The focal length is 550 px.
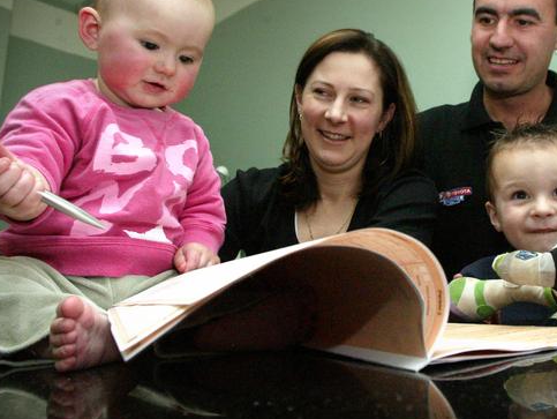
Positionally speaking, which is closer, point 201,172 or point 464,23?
point 201,172

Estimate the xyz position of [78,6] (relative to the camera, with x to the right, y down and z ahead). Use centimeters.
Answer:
(-154, -156, 416)

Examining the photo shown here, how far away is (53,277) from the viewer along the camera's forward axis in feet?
2.03

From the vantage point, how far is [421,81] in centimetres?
232

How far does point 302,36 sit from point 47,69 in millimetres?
2217

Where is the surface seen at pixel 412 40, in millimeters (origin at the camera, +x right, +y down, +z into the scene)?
(583, -734, 2377)

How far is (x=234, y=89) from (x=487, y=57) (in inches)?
81.1

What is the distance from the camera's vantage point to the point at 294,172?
138cm

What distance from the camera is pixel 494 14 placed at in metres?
1.55

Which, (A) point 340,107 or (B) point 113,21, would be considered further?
(A) point 340,107

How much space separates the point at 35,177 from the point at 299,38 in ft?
8.67

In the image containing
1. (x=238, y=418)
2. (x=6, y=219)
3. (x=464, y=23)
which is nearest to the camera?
(x=238, y=418)

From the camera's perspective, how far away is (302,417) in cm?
31

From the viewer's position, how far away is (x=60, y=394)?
0.38 meters

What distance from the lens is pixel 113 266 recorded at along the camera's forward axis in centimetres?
67

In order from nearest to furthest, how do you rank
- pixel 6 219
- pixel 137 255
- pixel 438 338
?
pixel 438 338 → pixel 6 219 → pixel 137 255

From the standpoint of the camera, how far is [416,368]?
0.44 m

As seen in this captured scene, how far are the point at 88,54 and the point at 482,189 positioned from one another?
3.78 metres

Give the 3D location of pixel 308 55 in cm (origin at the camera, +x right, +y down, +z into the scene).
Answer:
(7, -38, 134)

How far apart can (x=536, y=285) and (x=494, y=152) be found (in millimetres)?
481

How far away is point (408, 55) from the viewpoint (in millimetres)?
2378

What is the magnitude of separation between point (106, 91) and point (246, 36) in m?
2.72

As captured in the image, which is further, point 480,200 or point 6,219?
point 480,200
